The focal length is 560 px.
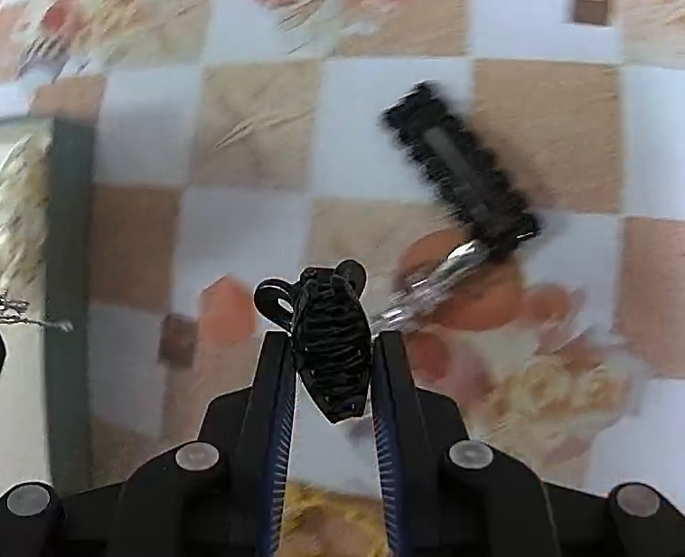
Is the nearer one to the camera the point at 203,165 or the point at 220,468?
the point at 220,468

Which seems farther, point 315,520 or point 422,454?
point 315,520

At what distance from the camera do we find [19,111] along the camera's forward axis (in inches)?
11.95

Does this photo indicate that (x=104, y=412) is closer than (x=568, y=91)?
No

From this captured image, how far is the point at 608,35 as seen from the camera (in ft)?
0.662

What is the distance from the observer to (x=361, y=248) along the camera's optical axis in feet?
0.770

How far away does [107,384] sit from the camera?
0.276 meters

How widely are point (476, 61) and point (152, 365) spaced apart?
0.690ft

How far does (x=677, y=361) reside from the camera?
19.5cm

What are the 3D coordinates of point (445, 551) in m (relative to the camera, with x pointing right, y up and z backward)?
(0.015, -0.039, -0.072)

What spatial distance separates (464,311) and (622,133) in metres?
0.099

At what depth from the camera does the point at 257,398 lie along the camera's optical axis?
0.099 meters

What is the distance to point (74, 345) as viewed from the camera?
0.270m

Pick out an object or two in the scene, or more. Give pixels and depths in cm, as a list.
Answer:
- black comb clip [460, 173]: 21.5 cm

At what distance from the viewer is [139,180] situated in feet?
0.888

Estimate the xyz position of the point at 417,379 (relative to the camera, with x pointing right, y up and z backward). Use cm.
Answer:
(3.1, -4.2, -22.7)

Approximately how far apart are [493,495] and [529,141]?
0.569ft
